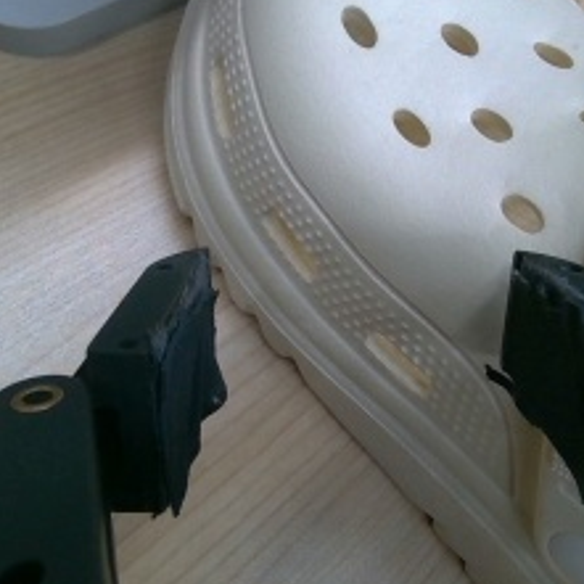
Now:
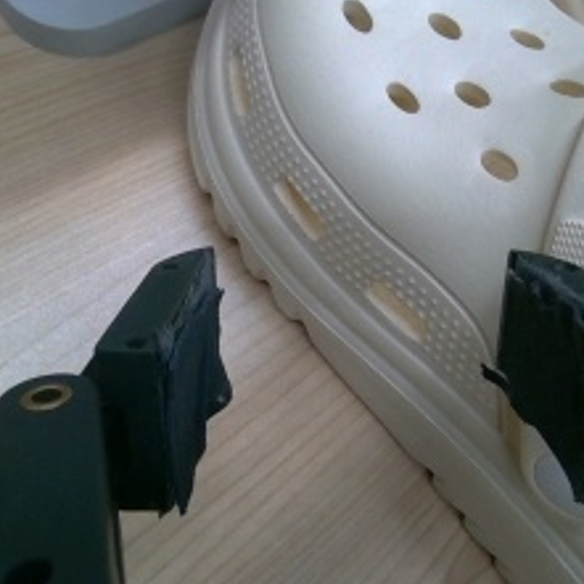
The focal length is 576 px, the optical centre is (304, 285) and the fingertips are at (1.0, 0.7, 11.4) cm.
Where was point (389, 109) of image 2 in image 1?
[396, 142]
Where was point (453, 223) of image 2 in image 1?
[465, 276]
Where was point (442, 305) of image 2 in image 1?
[451, 364]
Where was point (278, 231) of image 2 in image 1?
[266, 265]
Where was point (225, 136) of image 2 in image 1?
[207, 157]
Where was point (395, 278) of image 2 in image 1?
[398, 332]
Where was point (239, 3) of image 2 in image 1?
[220, 6]
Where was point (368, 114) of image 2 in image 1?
[371, 148]
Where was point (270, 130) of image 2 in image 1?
[258, 159]
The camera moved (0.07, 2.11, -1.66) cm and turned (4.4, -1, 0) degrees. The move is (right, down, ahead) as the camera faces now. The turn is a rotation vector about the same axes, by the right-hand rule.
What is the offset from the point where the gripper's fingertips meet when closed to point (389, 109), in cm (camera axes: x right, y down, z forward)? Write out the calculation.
In image 1: (396, 142)
Lens distortion: small
Corrected for the turn = (396, 142) rotated by (-4.4, 1, 0) degrees = (405, 188)
Disparity in y = 188 - 109 = 79 px
Pixels from centre = 188 - 285 = -97 px
Depth = (focal length * move down - pixels from centre * move ahead) / disparity = (576 * 2.11 - (-97) * (-1.66)) / 79 = (1215.36 - 161.02) / 79 = 1054.34 / 79 = 13.3 cm
Right of the camera = (x - centre x) * depth / focal length = (389 - 304) * 13.3 / 576 = 2.0 cm
Down from the camera = (y - centre y) * depth / focal length = (109 - 285) * 13.3 / 576 = -4.1 cm
Offset = (right, down, depth) - fingertips = (2.0, -4.1, 13.3) - (1.0, 0.7, 11.4) = (1.0, -4.8, 1.9) cm
If I closed now, would that point be between the fingertips? no
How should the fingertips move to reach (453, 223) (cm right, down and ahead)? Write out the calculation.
In image 1: (465, 276)
Lens distortion: small
Corrected for the turn = (465, 276) rotated by (-4.4, 1, 0) degrees = (476, 320)
Disparity in y = 320 - 223 = 97 px
Pixels from centre = 320 - 285 = 35 px
Depth = (focal length * move down - pixels from centre * move ahead) / disparity = (576 * 2.11 - 35 * (-1.66)) / 97 = (1215.36 - (-58.1)) / 97 = 1273.46 / 97 = 13.1 cm
Right of the camera = (x - centre x) * depth / focal length = (453 - 304) * 13.1 / 576 = 3.4 cm
Down from the camera = (y - centre y) * depth / focal length = (223 - 285) * 13.1 / 576 = -1.4 cm
Offset = (right, down, depth) - fingertips = (3.4, -1.4, 13.1) - (1.0, 0.7, 11.4) = (2.4, -2.1, 1.7) cm
If I closed now, would that point be between the fingertips? no
